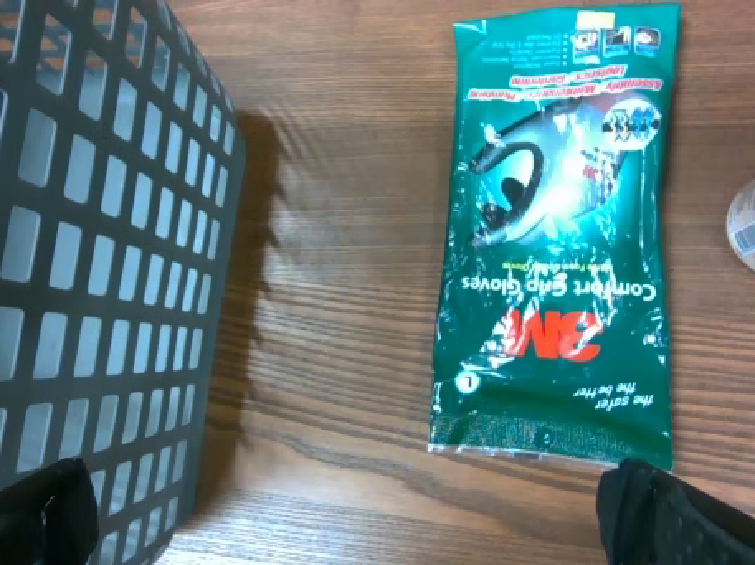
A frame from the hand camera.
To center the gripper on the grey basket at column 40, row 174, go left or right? Left.
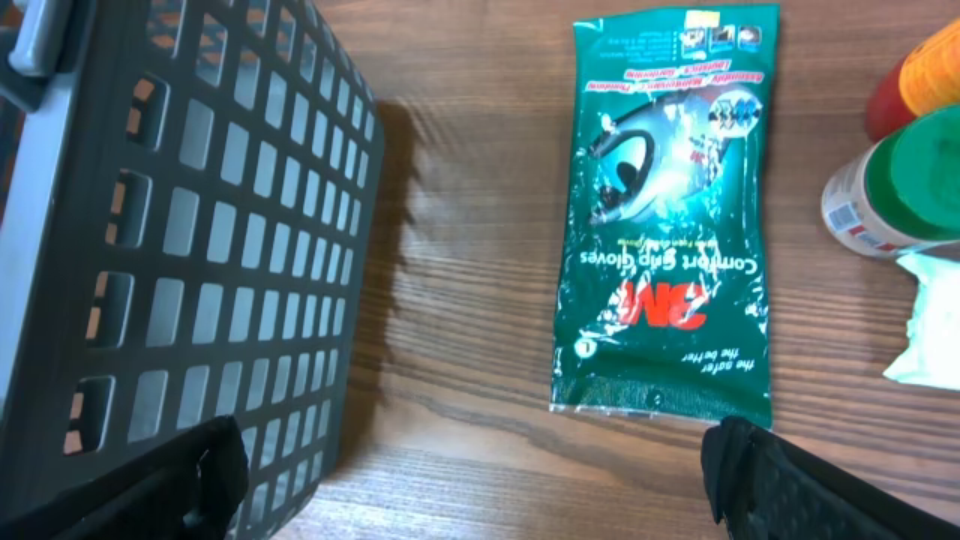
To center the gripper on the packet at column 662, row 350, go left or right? Right.
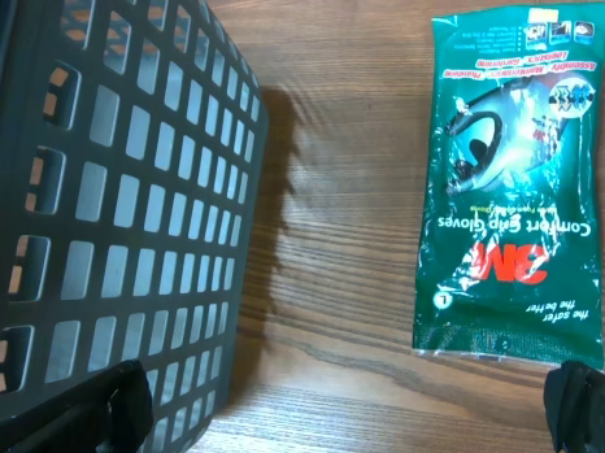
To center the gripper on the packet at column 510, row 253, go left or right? Right.
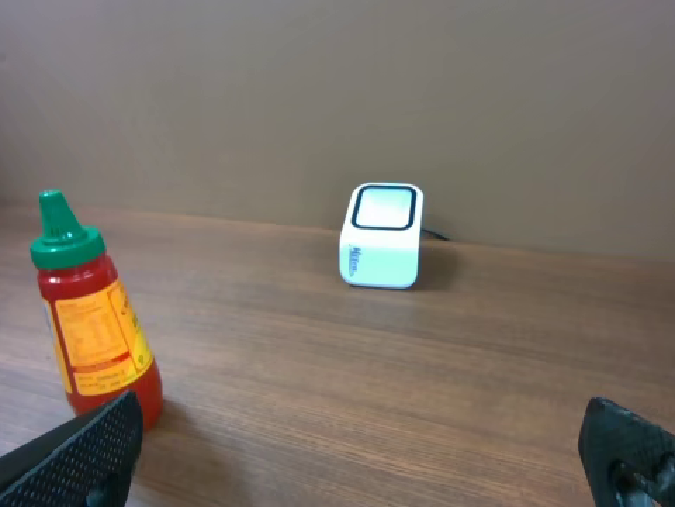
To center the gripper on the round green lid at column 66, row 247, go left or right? Left.
